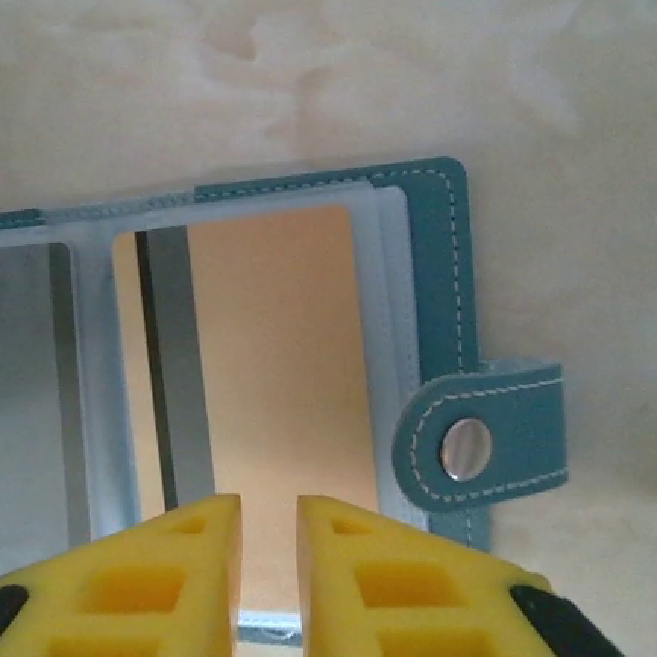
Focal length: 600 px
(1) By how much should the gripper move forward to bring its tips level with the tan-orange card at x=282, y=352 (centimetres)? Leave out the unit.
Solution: 4.1
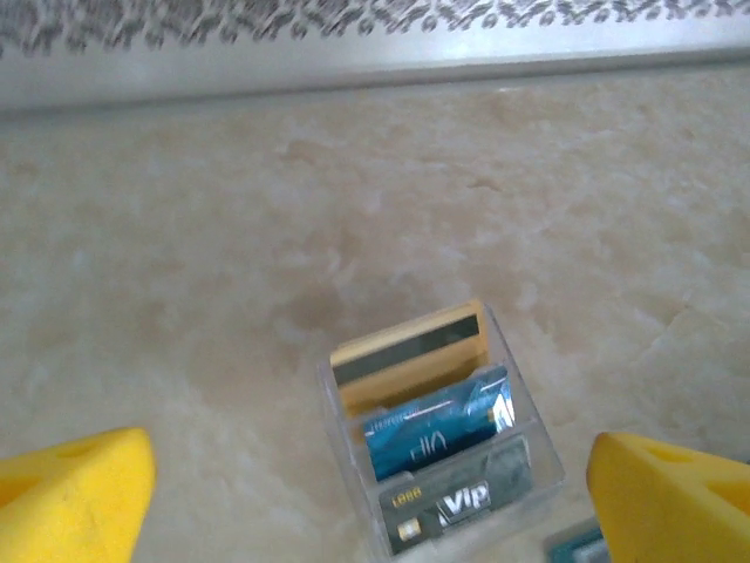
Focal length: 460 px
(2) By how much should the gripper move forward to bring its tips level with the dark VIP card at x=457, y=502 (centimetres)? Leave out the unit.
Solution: 9.5
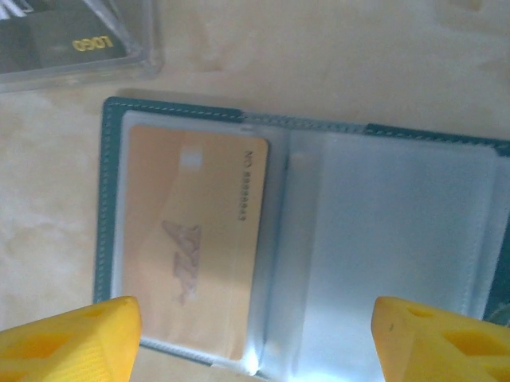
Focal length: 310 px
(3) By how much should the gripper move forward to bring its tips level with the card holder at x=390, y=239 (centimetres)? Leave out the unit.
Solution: 1.5
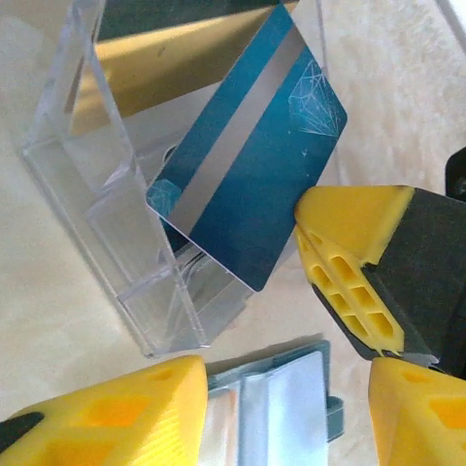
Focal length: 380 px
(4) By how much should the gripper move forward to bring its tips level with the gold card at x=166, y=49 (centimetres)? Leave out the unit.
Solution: 4.6
